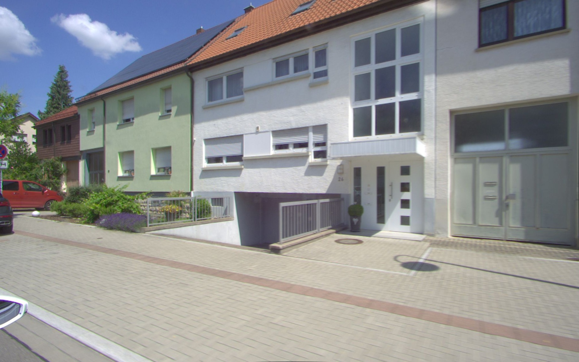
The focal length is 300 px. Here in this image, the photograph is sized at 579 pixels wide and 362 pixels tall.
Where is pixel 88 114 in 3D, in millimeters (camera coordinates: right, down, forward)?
(-13380, -4606, 19633)

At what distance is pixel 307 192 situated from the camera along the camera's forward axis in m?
10.7

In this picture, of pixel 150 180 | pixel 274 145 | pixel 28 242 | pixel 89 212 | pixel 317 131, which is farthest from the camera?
pixel 150 180

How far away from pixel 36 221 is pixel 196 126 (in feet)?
24.6

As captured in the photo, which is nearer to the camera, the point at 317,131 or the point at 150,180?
the point at 317,131

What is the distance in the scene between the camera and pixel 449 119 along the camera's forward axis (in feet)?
27.1

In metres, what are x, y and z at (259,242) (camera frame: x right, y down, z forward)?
(-1.46, 2.58, 14.05)

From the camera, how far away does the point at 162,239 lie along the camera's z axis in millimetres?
8290

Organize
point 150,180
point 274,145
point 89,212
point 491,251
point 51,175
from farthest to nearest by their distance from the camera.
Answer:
point 51,175 → point 150,180 → point 89,212 → point 274,145 → point 491,251

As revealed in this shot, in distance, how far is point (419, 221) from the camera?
8778mm

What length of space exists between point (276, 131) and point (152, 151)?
7998 mm

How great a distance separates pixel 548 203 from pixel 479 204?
145cm

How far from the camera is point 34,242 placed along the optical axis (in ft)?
26.3

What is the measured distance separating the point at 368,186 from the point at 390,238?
2.07 metres

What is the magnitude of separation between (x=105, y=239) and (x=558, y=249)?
1159 cm

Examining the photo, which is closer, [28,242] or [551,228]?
[551,228]

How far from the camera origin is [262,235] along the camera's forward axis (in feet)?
46.6

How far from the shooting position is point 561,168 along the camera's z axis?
23.7 ft

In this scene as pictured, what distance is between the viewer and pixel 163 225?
9.80m

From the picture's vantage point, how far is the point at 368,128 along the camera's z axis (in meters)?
9.52

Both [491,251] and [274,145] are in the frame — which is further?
[274,145]

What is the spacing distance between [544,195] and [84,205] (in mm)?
17580

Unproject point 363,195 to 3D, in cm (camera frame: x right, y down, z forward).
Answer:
(241, 28, 974)
